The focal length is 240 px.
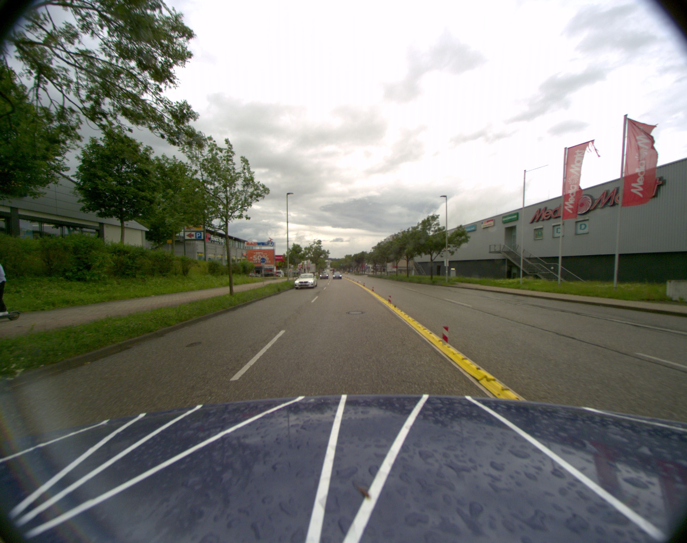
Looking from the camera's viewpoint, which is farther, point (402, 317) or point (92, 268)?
point (92, 268)

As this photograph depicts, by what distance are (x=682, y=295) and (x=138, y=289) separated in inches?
1227

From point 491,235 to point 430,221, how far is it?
51.5 feet

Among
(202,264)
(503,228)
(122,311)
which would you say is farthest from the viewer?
(503,228)

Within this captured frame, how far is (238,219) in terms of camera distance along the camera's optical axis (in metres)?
12.4

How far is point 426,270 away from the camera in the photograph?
224 ft

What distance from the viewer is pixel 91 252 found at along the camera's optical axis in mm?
13779

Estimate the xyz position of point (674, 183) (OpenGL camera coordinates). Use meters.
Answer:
(25.63, 7.02, -18.75)

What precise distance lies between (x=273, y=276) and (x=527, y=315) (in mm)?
46563

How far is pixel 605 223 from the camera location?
23573 millimetres

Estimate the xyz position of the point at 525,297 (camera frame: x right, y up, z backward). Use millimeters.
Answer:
(11915, -1519, -15915)

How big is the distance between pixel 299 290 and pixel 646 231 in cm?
3009

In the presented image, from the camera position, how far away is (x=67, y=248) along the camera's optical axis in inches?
502

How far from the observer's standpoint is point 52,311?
373 inches

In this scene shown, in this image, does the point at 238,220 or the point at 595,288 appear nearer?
the point at 238,220

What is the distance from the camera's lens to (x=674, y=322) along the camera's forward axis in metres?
8.30

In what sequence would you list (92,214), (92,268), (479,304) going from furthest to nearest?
(92,214) > (92,268) > (479,304)

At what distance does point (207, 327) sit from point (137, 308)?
5593 millimetres

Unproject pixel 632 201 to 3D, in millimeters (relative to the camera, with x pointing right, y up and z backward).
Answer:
(15851, 3984, -13306)

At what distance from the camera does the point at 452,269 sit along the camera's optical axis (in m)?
53.9

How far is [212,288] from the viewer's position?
21397 mm

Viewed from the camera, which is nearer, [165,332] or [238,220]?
[165,332]

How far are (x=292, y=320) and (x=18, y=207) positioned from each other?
2546 cm
